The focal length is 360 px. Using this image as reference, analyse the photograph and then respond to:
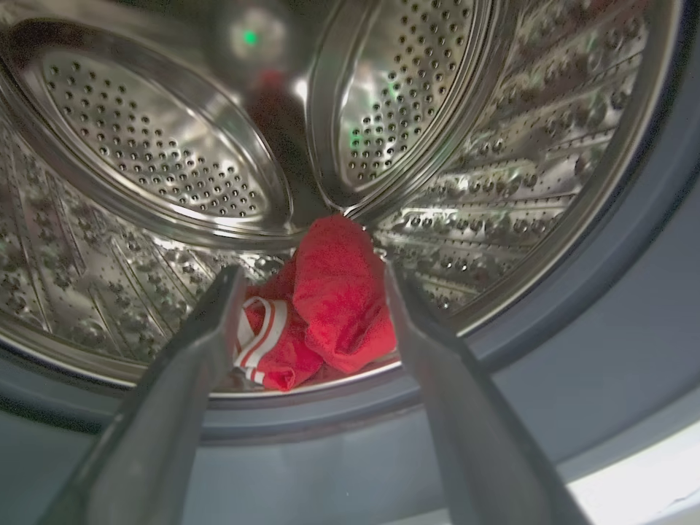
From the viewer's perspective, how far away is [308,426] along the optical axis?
226mm

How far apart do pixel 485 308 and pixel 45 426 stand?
0.804 feet

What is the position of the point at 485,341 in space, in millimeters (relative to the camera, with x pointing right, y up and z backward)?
(82, -48, -228)

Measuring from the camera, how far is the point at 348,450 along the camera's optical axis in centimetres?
21.4

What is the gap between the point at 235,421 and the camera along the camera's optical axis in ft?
0.720

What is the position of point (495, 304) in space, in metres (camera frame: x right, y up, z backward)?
(0.092, -0.027, -0.237)

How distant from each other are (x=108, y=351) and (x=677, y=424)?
275mm

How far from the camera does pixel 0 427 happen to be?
0.432 feet

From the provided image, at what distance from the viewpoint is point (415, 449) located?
0.677 ft

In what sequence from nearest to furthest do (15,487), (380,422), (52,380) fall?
(15,487), (52,380), (380,422)

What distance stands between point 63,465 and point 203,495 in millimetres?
66

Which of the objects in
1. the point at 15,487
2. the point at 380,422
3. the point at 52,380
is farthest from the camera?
the point at 380,422

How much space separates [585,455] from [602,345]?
0.161 feet

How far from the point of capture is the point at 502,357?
0.709ft

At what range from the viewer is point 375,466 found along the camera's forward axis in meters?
0.204

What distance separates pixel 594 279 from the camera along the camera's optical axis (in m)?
0.188

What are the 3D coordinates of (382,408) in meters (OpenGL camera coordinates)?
(0.020, -0.093, -0.233)

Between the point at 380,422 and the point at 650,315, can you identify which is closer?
the point at 650,315

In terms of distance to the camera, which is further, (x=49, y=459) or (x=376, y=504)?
(x=376, y=504)

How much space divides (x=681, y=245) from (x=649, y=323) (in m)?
0.034

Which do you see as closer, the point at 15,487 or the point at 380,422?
the point at 15,487

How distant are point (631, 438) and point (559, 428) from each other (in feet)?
0.093

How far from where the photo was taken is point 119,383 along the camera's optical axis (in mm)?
192
